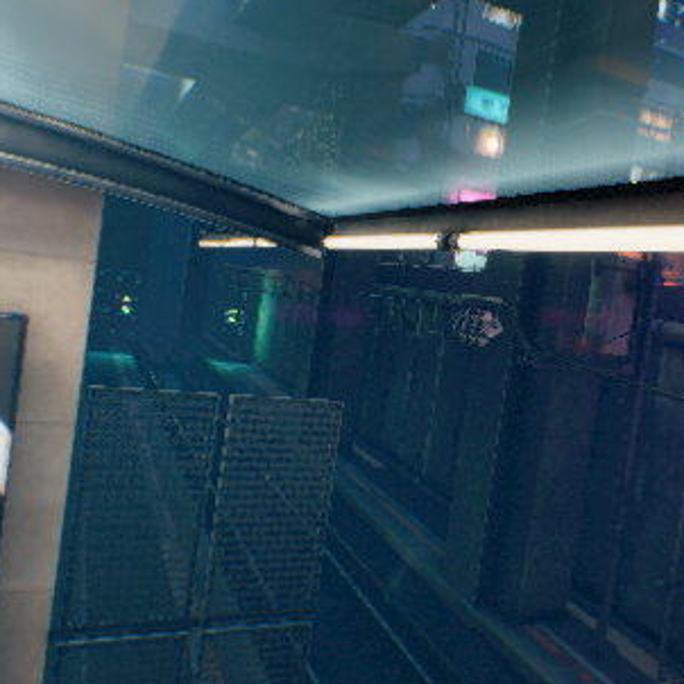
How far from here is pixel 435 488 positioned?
2273 centimetres

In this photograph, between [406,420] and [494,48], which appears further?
[494,48]

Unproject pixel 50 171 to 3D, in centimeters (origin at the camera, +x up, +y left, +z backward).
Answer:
(118, 192, -533)

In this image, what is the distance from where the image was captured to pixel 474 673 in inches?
550

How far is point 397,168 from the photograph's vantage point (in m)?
32.3

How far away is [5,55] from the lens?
660cm

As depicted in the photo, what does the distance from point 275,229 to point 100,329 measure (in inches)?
2045

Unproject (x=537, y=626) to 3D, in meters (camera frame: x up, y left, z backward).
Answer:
(-5.57, -3.93, -14.00)

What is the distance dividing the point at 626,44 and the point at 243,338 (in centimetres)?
4202

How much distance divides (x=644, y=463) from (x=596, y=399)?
5.27ft

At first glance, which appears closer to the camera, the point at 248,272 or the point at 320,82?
the point at 320,82

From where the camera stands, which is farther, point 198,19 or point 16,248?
point 198,19

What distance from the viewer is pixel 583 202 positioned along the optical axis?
278cm

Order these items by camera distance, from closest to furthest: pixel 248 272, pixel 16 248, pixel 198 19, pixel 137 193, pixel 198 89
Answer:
pixel 137 193 → pixel 16 248 → pixel 198 19 → pixel 198 89 → pixel 248 272

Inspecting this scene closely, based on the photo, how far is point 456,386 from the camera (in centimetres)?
2209

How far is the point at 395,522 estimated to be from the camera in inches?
774

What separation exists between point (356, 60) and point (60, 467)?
21.2m

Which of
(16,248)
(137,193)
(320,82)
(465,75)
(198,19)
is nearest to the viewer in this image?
(137,193)

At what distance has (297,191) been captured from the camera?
41.5 m

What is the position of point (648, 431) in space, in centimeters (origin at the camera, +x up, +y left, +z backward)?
(-181, -628, -1395)

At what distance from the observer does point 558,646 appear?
13238mm

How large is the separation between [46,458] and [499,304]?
6679mm

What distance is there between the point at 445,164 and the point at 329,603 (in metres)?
20.6
